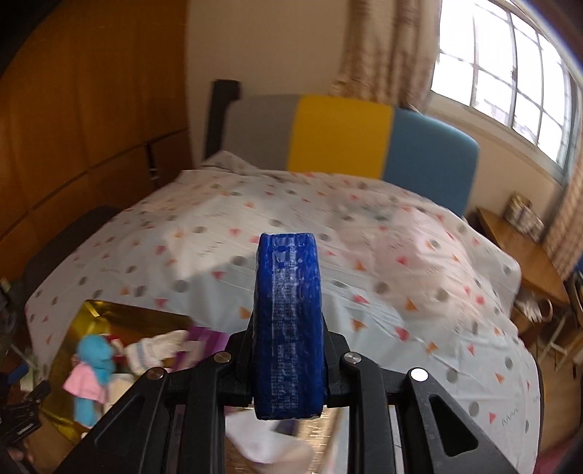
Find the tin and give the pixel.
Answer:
[91, 310]

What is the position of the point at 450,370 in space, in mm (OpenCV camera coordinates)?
(310, 218, 294)

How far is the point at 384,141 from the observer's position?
2.291 feet

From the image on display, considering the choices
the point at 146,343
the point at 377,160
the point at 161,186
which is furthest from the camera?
the point at 161,186

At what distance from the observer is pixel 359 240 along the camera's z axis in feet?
1.89

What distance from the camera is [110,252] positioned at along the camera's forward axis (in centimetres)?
50.5

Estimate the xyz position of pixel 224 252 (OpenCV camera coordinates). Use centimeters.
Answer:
(-14.4, -0.5, 51.0)

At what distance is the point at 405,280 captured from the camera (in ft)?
1.44

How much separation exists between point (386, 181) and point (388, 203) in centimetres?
16.3

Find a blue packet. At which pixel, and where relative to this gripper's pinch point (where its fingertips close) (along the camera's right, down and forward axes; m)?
[288,277], offset (0.000, -0.028, -0.043)

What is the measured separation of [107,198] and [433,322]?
4.696 feet

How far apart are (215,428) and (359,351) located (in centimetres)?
34.6

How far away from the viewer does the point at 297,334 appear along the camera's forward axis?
7.7 centimetres

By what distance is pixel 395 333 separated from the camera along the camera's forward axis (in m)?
0.36

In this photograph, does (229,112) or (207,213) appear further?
(229,112)

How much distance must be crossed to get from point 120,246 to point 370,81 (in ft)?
3.74

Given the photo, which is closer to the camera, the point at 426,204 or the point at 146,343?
the point at 146,343

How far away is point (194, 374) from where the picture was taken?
6.8 cm

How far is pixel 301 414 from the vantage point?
0.07m
